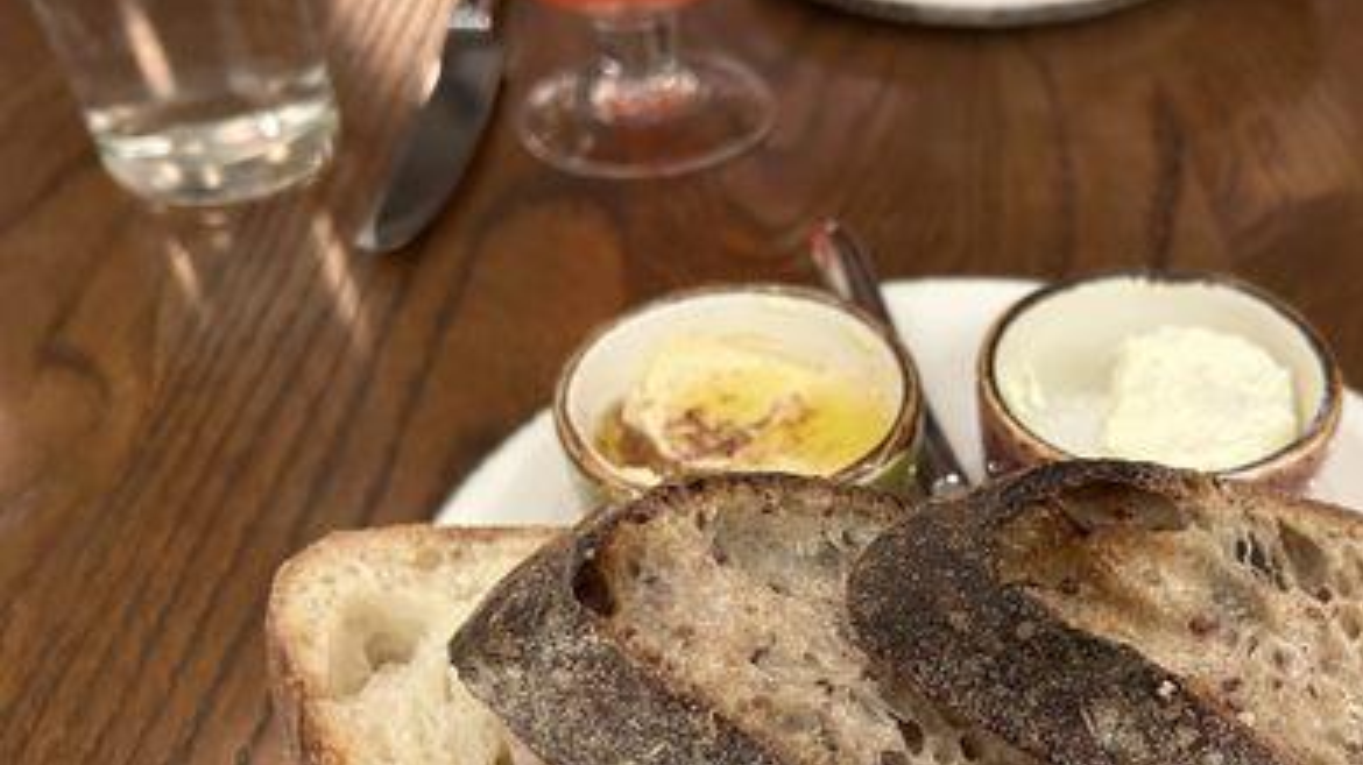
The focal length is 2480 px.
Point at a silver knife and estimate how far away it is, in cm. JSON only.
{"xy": [445, 120], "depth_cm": 68.6}
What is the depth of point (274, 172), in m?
0.666
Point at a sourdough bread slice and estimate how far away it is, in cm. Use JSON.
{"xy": [840, 763], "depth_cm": 43.0}
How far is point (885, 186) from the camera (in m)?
0.672
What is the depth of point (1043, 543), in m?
0.442
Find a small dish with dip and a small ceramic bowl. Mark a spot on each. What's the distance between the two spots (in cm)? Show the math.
Small dish with dip: at (739, 392), depth ≈ 54.6 cm
Small ceramic bowl: at (735, 316), depth ≈ 55.8 cm
Difference in the image plane ≈ 1.8 cm
Depth difference = 55.8 - 54.6 = 1.2 cm
Total distance = √(difference in the image plane² + depth difference²) = √(1.8² + 1.2²) = 2.2 cm
